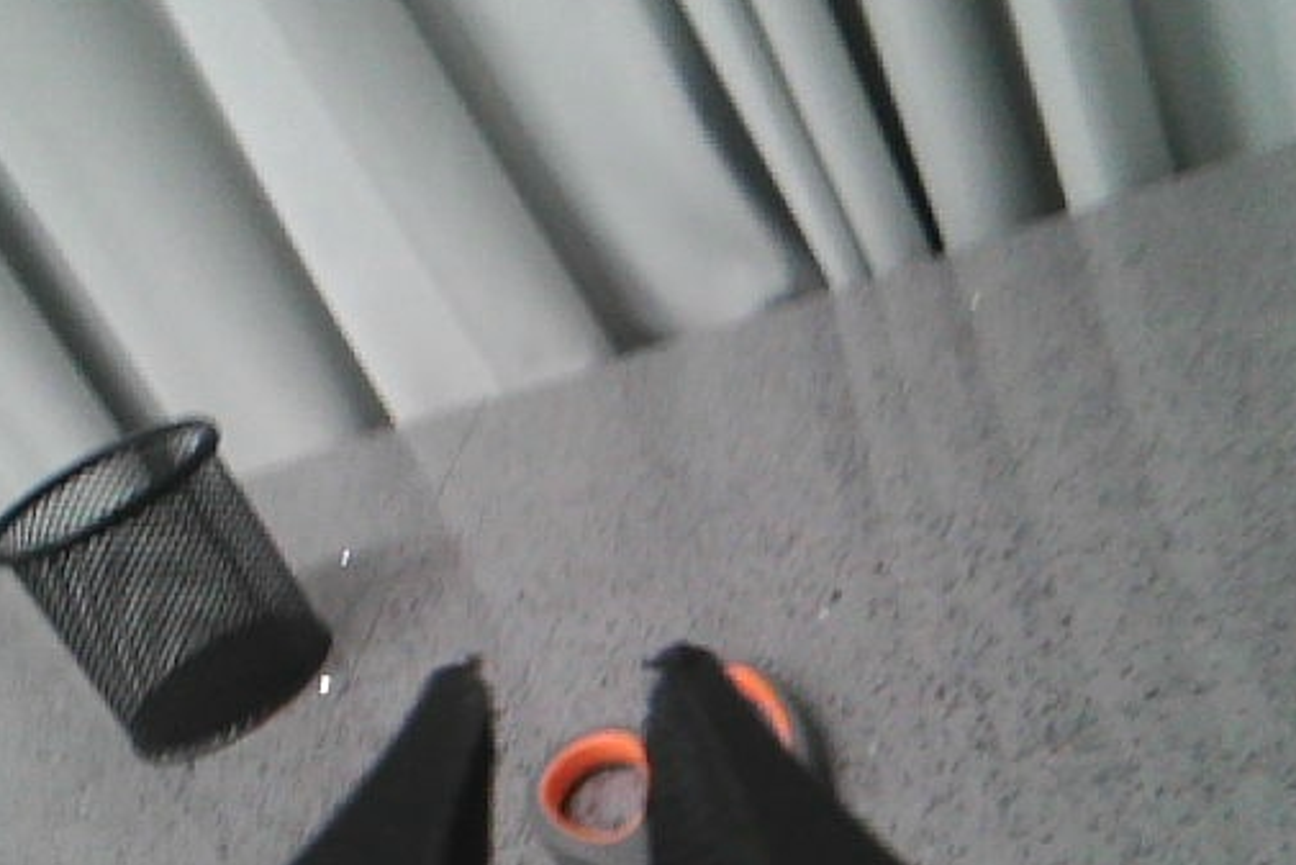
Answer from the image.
Q: Determine if the bin near (x=155, y=586) sits right or left of the scissors in the picture.
A: Left
Q: Image-space vertical direction needed to move the scissors onto the bin near (x=155, y=586): up or down?
A: Up
